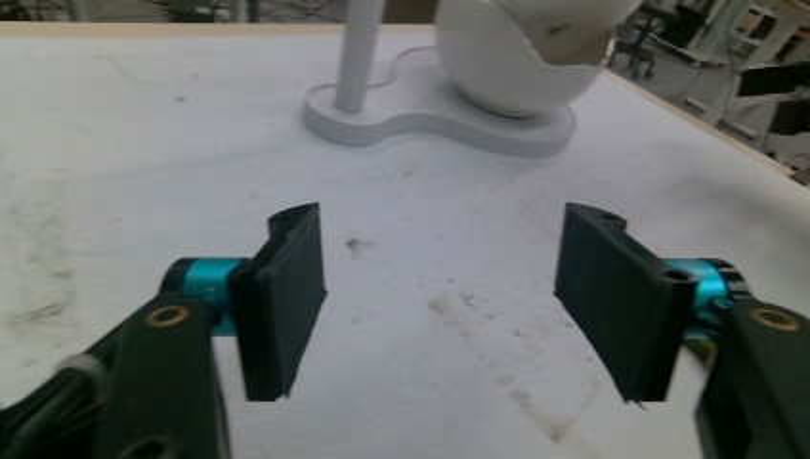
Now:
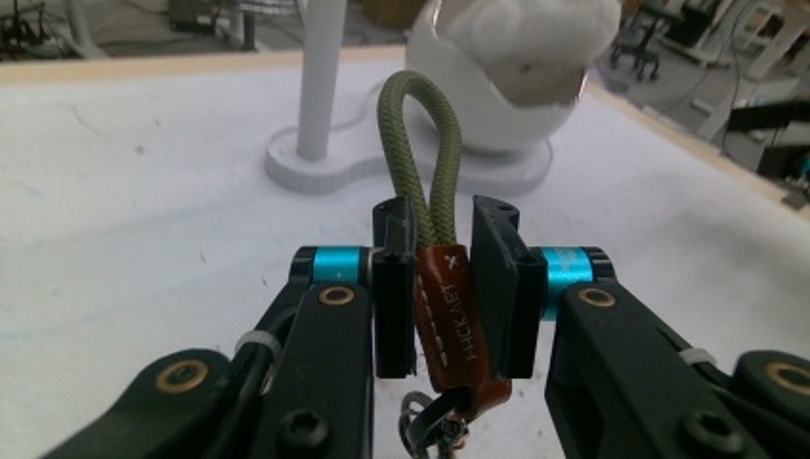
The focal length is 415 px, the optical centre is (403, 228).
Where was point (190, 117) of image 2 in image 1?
[224, 74]
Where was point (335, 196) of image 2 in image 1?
[372, 148]
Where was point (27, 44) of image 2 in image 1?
hidden
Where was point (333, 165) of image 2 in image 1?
[370, 119]
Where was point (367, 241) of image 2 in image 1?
[408, 189]
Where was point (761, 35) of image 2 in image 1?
[752, 37]
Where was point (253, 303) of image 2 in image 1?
hidden
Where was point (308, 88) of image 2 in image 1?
[351, 38]
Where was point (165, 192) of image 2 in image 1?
[210, 137]
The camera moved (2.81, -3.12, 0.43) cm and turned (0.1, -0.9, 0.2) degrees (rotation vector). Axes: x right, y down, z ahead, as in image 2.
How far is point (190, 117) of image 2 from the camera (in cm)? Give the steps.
Match in image 1: (224, 74)
Lens distortion: small
Without the rotation = (224, 74) rotated by (-0.1, 0.9, -0.2) degrees = (231, 76)
Shift in x = 231 - 190 = 41 px
Pixels from centre = 231 - 403 = -172 px
Depth = (focal length * move right - pixels from centre * move ahead) / shift = (415 * 2.81 - (-172) * 0.43) / 41 = (1166.15 - (-73.96)) / 41 = 1240.11 / 41 = 30.2 cm
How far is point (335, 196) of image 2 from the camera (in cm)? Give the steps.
Match in image 1: (372, 148)
Lens distortion: small
Without the rotation = (372, 148) rotated by (-0.1, 0.9, -0.2) degrees = (378, 149)
Shift in y = 149 - 196 = -47 px
Pixels from centre = 149 - 228 = -79 px
Depth = (focal length * move down - pixels from centre * move ahead) / shift = (415 * (-3.12) - (-79) * 0.43) / (-47) = (-1294.8 - (-33.97)) / (-47) = -1260.83 / (-47) = 26.8 cm
